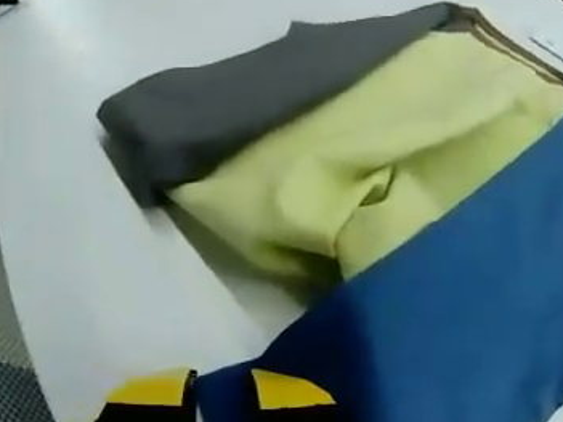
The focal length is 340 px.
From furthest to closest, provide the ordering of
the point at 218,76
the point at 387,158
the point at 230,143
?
the point at 218,76
the point at 230,143
the point at 387,158

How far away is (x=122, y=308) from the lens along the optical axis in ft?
0.449

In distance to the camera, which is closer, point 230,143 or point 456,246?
point 456,246

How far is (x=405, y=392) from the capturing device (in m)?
0.085

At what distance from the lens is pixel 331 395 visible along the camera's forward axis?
0.090 meters

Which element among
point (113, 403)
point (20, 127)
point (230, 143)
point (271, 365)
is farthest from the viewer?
point (20, 127)

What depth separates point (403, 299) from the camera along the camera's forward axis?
0.098 metres

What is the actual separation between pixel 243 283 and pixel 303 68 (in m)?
0.149

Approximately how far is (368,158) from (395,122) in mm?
62

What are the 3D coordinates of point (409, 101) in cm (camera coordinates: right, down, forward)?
(8.5, -7.0, 20.2)

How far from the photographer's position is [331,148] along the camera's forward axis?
0.138m

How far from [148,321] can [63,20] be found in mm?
570

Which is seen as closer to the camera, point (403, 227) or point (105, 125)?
point (403, 227)

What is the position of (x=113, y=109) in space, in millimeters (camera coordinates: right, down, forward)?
(-101, -64, 183)

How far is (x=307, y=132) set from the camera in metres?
0.186

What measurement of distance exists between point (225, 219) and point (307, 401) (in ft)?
0.259

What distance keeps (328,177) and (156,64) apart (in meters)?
0.220

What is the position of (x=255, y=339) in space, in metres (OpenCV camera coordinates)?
(-0.009, 0.051, 0.129)

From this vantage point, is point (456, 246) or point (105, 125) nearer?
point (456, 246)

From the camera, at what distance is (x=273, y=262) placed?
129 mm

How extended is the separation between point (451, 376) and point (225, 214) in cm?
10.5

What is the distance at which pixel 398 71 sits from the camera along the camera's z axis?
0.232 m

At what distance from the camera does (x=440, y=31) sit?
0.922ft
